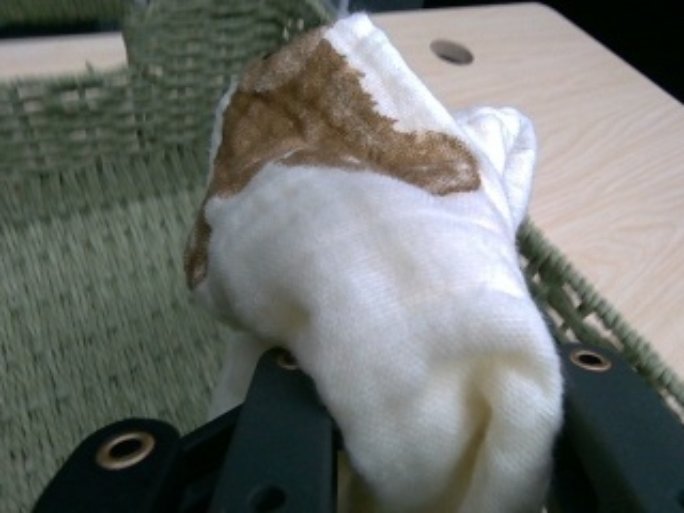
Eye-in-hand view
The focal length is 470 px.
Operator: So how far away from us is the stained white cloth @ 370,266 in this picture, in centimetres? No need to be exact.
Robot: It's 8 centimetres away.
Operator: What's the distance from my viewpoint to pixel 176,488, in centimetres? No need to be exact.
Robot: Estimated at 6 centimetres.
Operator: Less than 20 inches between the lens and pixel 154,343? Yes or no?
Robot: yes
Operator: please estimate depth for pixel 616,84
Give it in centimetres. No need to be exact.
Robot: Its depth is about 53 centimetres.
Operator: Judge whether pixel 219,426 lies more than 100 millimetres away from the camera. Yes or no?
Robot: no
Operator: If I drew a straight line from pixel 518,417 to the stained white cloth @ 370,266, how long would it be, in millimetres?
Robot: 32 millimetres
